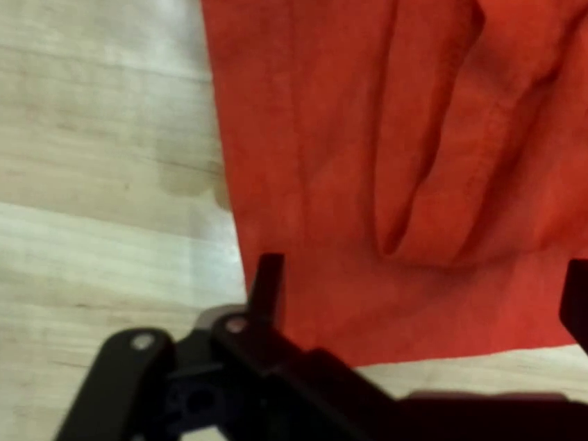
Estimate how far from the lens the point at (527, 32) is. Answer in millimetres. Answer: 137 mm
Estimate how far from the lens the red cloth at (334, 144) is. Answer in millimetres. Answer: 158 mm
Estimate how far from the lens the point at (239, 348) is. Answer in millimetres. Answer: 105 mm
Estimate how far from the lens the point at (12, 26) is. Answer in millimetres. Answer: 143 mm
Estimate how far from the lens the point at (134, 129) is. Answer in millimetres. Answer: 156 mm
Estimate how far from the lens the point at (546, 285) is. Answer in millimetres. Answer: 175 mm
